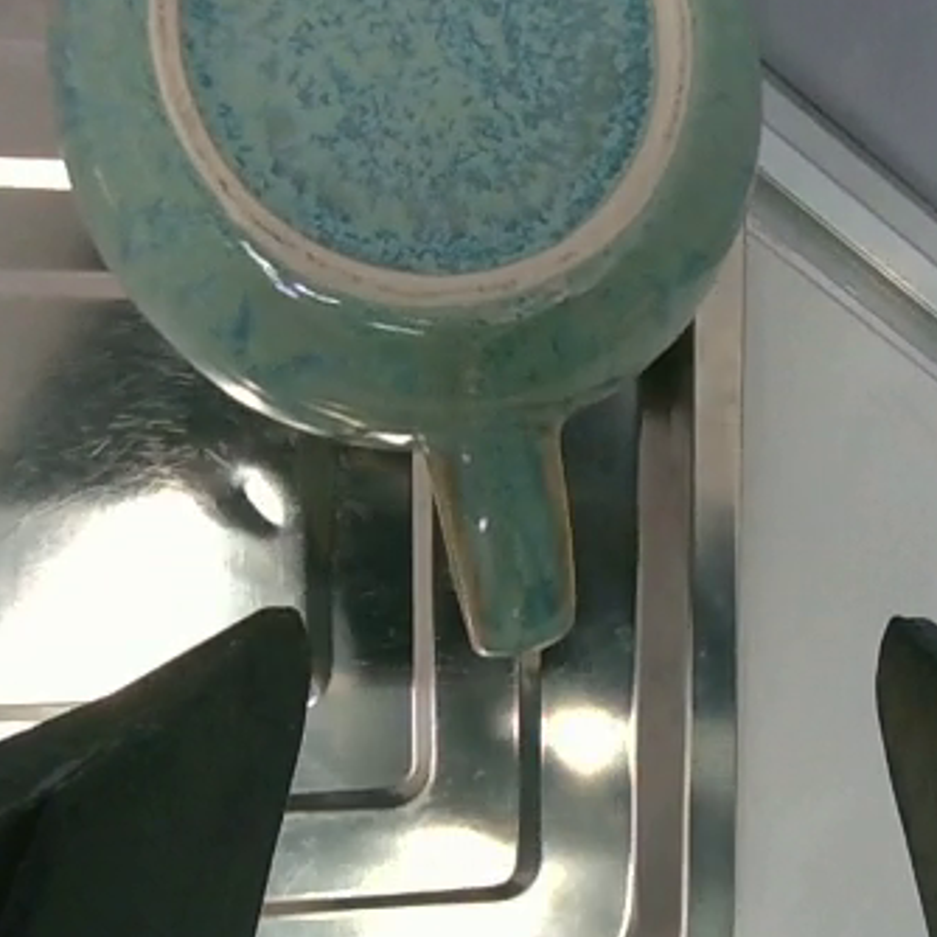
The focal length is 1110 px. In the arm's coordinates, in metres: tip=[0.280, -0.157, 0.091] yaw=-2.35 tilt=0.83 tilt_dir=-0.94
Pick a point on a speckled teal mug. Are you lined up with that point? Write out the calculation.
Speckled teal mug: at (399, 85)
Where the gripper would land, going straight down: (559, 604)
Gap right in the picture ≈ -0.026 m
Gap up in the picture ≈ 0.074 m
Picture right, in the arm's axes = (cos(yaw), sin(yaw)) = (cos(-2.35), sin(-2.35)) = (-0.703, -0.711)
Picture up, in the arm's axes = (-sin(yaw), cos(yaw)) = (0.711, -0.703)
Move = gap right × picture right + gap up × picture up = -0.026 × (-0.703, -0.711) + 0.074 × (0.711, -0.703) = (0.071, -0.034) m
New position = tip + move = (0.280, -0.157) + (0.071, -0.034) = (0.351, -0.191) m
Distance to move = √(0.071² + (-0.034)²) = 0.079 m
Lined up (within 0.02 m)? 0.079 ≥ 0.02, so no
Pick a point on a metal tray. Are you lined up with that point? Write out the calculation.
Metal tray: at (691, 677)
Where the gripper would land, going straight down: (559, 604)
Gap right in the picture ≈ 0.037 m
Gap up in the picture ≈ -0.024 m
Picture right, in the arm's axes = (cos(yaw), sin(yaw)) = (cos(-2.35), sin(-2.35)) = (-0.703, -0.711)
Picture up, in the arm's axes = (-sin(yaw), cos(yaw)) = (0.711, -0.703)
Move = gap right × picture right + gap up × picture up = 0.037 × (-0.703, -0.711) + (-0.024) × (0.711, -0.703) = (-0.043, -0.009) m
New position = tip + move = (0.280, -0.157) + (-0.043, -0.009) = (0.237, -0.166) m
Distance to move = √((-0.043)² + (-0.009)²) = 0.044 m
Lined up (within 0.02 m)? 0.044 ≥ 0.02, so no
